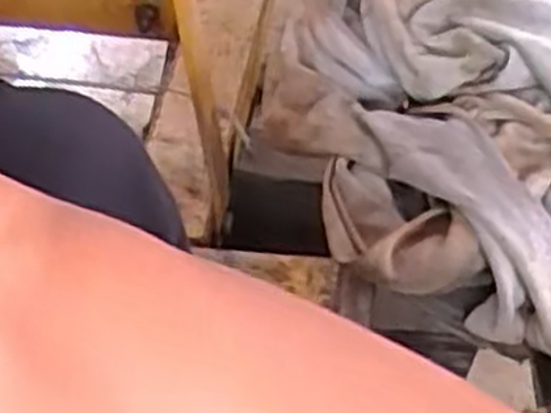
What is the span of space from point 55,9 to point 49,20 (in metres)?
0.016

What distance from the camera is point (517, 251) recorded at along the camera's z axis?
17.95 inches

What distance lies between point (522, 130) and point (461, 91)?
3.9cm

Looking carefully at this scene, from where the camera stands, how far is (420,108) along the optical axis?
1.769 feet

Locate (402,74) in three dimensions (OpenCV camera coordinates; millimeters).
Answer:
(73, -76, 551)

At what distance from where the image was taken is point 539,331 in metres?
0.467

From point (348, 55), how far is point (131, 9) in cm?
41.3

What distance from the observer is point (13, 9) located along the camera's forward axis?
3.141 ft

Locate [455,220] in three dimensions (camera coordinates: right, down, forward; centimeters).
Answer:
(8.9, 0.7, 46.8)

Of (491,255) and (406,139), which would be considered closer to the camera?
(491,255)

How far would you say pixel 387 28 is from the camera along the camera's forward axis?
549mm

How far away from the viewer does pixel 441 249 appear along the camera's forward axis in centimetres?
46.2

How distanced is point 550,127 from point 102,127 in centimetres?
21.7

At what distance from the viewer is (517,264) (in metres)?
0.457

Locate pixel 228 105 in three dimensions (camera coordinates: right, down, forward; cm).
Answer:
(-4.0, -8.8, 84.0)

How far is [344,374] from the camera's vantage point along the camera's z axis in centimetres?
24.9

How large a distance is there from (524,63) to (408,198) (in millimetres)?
90

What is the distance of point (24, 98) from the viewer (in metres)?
0.432

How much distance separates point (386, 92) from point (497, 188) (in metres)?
0.129
